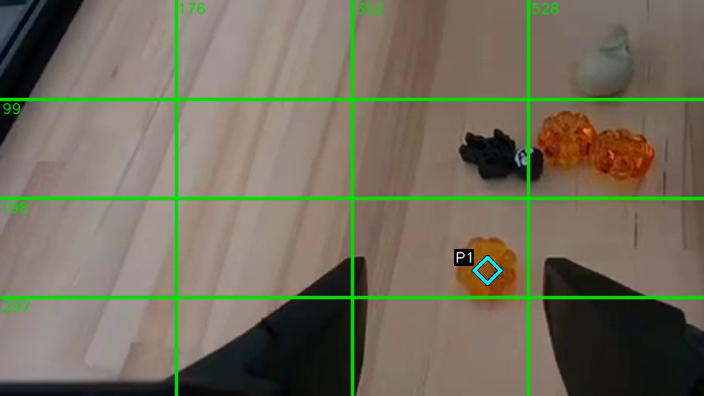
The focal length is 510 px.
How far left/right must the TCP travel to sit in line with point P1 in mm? 14 millimetres to the right
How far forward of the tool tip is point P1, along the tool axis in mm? About 70 millimetres
